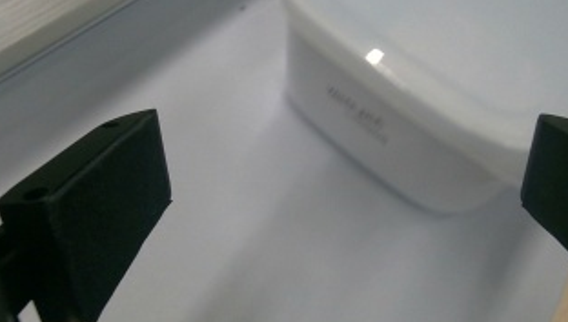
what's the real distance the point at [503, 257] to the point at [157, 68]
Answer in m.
~0.171 metres.
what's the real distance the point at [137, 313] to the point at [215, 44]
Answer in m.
~0.125 metres.
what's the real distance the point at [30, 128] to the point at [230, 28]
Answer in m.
~0.100 metres.
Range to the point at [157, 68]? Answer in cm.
~18.8 centimetres.
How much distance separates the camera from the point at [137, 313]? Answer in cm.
~13.8 centimetres.
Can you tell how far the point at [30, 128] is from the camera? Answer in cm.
~17.1 centimetres.
